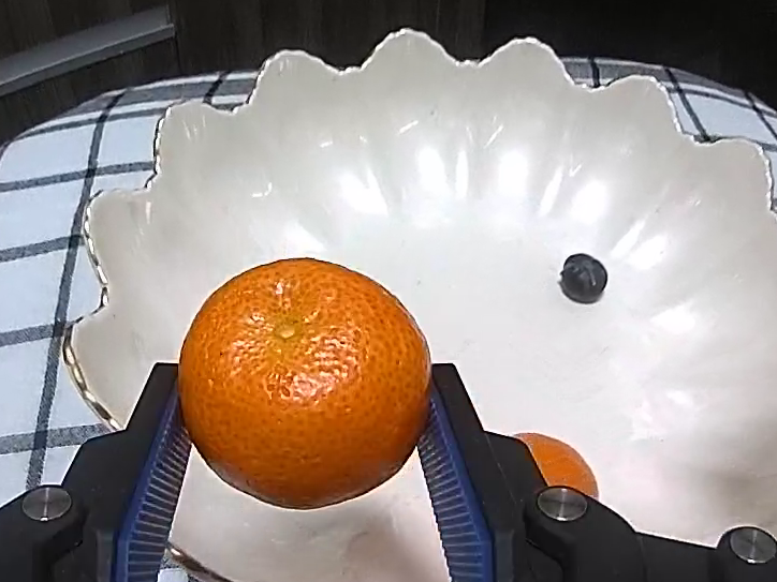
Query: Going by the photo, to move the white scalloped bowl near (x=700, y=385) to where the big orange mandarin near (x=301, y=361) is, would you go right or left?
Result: left
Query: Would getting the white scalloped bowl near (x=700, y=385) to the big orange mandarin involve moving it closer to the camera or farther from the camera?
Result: closer
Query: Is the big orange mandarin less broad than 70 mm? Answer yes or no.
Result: yes
